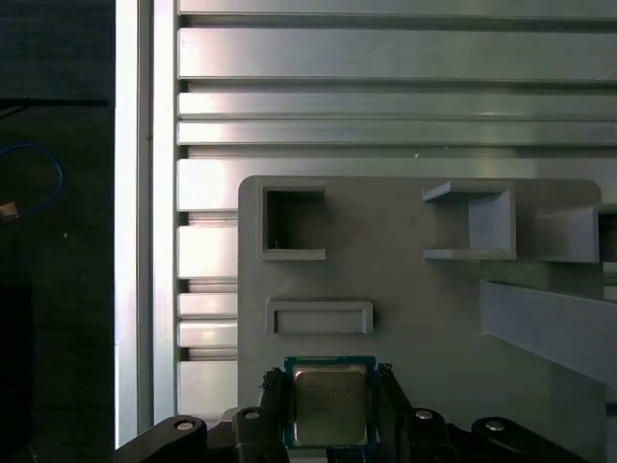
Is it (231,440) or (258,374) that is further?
(258,374)

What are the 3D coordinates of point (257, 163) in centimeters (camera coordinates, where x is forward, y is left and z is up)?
(22.7, 3.0, 4.3)

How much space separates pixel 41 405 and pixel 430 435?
128.4cm

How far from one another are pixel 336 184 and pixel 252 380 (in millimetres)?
122

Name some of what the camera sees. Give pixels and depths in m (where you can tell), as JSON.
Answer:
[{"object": "thin blue cable", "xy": [60, 172]}, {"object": "floor", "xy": [58, 309], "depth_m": 1.053}, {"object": "grey holder plate", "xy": [424, 329], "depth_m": 0.221}, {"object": "cpu", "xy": [329, 409], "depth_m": 0.143}]

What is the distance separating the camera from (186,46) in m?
0.227

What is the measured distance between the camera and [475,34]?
233mm

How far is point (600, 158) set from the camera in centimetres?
23.5

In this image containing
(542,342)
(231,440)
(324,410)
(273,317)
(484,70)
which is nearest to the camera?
(231,440)

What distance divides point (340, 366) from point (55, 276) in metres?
1.166

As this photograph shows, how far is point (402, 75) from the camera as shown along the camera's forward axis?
0.231 metres

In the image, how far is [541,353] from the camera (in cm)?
17.2

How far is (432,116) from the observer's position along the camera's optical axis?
23.2 cm

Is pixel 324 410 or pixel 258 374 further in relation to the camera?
pixel 258 374

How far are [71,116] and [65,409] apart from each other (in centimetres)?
82.4

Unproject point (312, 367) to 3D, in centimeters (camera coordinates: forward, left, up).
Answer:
(14.6, -0.2, -5.0)

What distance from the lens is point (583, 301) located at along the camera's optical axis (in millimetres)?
145

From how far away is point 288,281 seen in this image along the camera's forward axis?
21.8 centimetres
